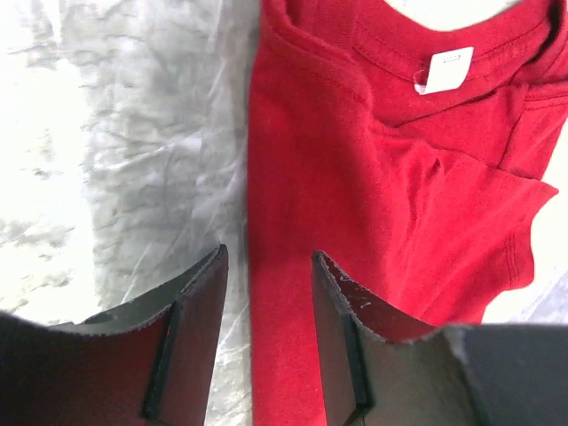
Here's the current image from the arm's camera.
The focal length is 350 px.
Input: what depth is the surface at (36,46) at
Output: 9.4cm
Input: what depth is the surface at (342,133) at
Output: 13.5cm
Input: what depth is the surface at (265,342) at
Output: 18.0cm
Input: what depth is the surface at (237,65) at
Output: 12.4cm
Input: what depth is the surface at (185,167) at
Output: 12.9cm
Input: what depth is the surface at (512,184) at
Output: 23.5cm
